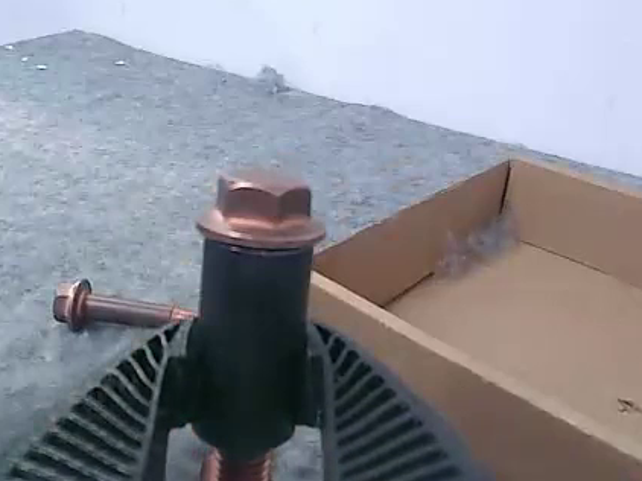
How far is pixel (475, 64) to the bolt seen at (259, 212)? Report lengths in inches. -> 17.0 in
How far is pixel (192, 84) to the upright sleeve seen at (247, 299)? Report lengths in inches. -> 19.9 in
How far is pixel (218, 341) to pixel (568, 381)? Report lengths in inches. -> 7.6 in
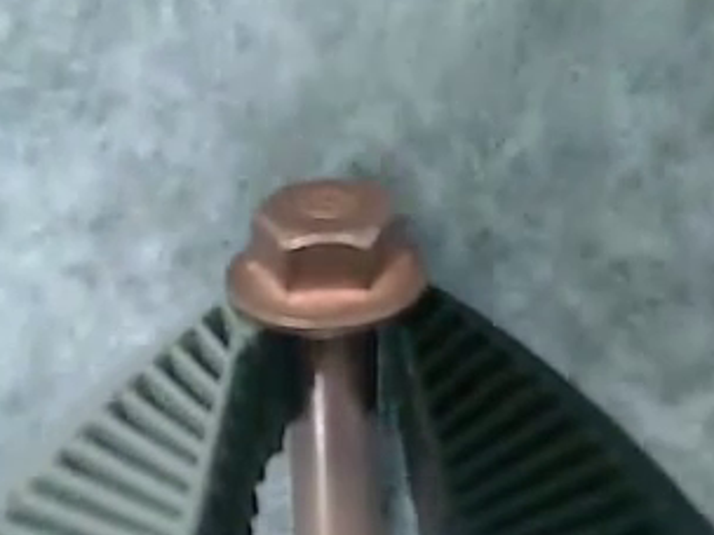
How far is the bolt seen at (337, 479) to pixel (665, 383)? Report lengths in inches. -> 1.7 in
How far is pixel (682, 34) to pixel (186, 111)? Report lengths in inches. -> 2.3 in
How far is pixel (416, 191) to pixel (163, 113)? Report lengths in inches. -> 1.2 in
